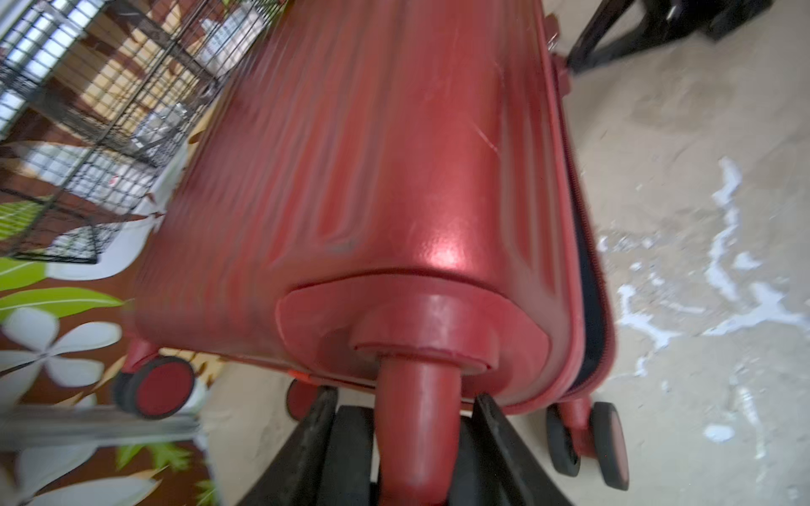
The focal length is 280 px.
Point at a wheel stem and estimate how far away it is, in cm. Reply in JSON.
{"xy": [416, 441], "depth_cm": 5.8}
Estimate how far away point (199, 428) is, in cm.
55.9
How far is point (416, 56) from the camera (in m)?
0.090
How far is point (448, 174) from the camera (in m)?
0.072
